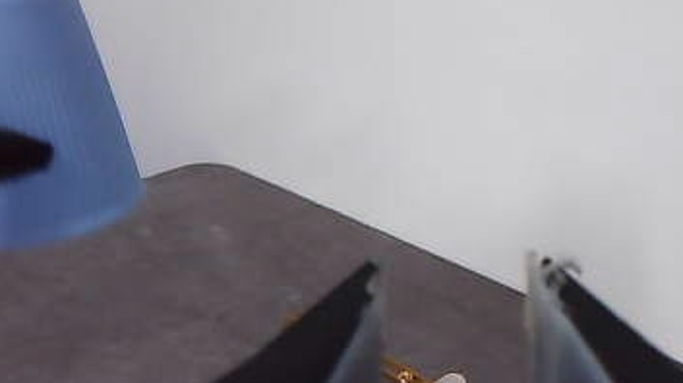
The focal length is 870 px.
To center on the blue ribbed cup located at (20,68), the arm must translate left.
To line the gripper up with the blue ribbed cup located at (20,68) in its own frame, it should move 0.16 metres to the left and 0.03 metres down.
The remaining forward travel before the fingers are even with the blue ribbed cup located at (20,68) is 0.19 metres.
